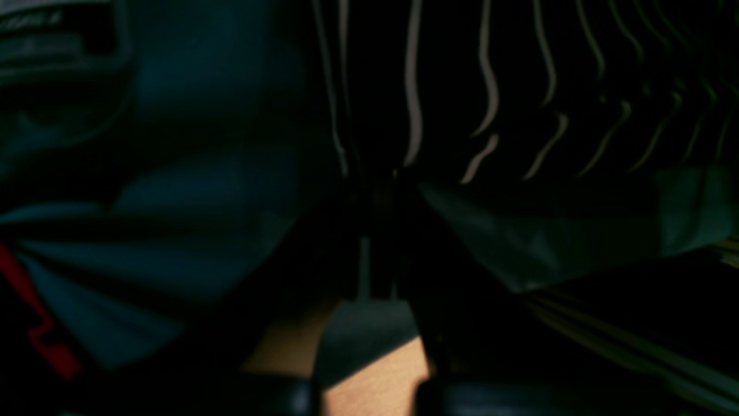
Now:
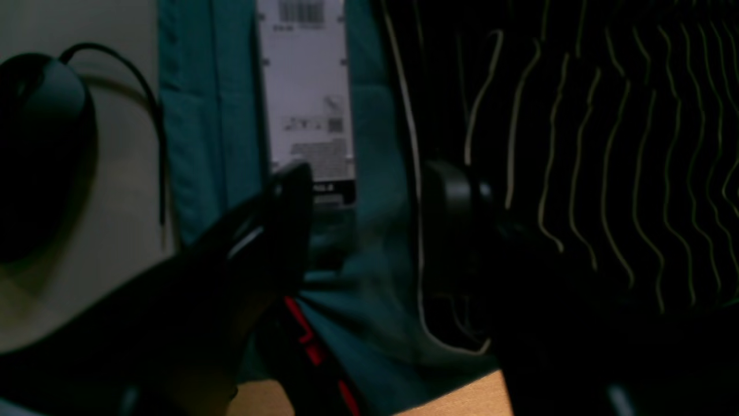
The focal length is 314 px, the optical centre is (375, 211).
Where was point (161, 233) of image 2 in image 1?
out of view
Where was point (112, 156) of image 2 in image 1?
out of view
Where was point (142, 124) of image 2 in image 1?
out of view
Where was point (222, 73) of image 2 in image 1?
out of view
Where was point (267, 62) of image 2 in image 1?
out of view
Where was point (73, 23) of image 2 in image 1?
out of view
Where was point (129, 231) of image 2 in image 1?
out of view
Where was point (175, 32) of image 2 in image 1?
out of view
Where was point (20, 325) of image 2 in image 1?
out of view
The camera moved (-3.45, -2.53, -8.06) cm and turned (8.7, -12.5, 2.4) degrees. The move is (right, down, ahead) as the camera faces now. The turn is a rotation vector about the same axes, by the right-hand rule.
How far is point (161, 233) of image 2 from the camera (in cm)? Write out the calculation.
Same point in image 1: out of view, so can't triangulate
Depth by eye ~ 17.1 cm
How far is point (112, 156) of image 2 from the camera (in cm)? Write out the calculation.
Same point in image 1: out of view, so can't triangulate
Depth by eye ~ 16.6 cm
